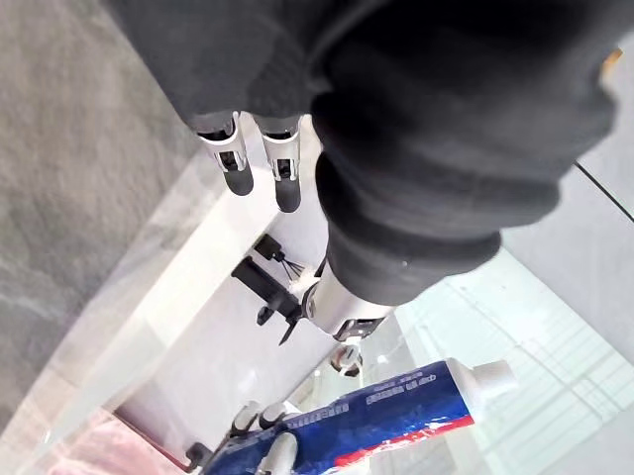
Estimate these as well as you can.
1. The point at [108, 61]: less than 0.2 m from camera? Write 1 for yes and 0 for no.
1
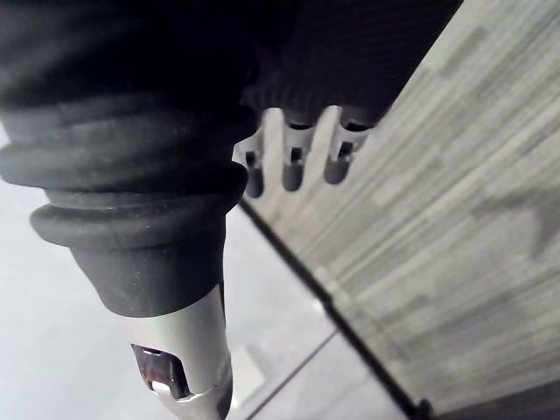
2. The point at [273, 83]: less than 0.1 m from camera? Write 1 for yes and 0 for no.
1
